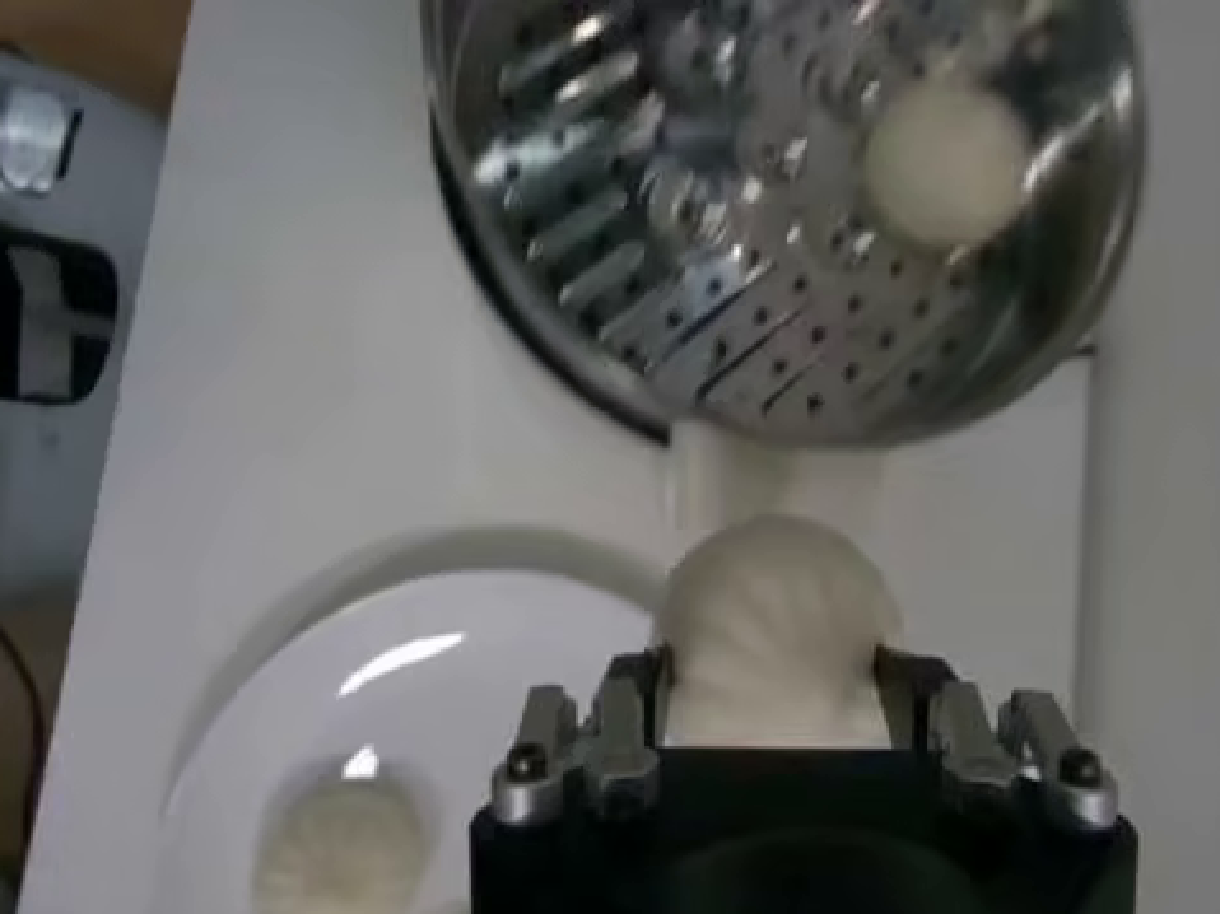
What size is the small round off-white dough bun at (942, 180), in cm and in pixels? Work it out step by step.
Real size ≈ 7.6 cm
Edge pixels: (932, 245), (959, 81)
Size in pixels = sqrt((959 - 932)^2 + (245 - 81)^2) = 166 px
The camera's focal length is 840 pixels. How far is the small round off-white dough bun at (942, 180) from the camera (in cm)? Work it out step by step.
Depth = focal length * real size / size in pixels = 840 * 7.6 / 166 = 38.5 cm
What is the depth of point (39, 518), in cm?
86.8
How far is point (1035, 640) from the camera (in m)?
0.57
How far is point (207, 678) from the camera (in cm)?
43.4
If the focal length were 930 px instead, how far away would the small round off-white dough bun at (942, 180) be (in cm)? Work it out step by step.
Depth = focal length * real size / size in pixels = 930 * 7.6 / 166 = 42.6 cm
